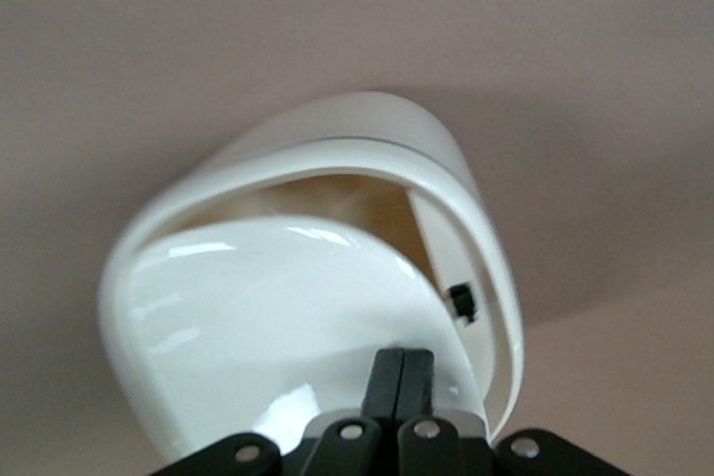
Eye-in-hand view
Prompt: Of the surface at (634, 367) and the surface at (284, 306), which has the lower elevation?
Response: It's the surface at (634, 367).

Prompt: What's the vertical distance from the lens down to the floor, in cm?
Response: The camera is at 29.9 cm.

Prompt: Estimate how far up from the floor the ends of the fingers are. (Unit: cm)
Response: The tips are 16.7 cm up.

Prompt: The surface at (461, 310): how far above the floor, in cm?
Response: It's 13.5 cm up.

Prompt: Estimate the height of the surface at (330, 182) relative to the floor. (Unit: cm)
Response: Its height is 13.4 cm.

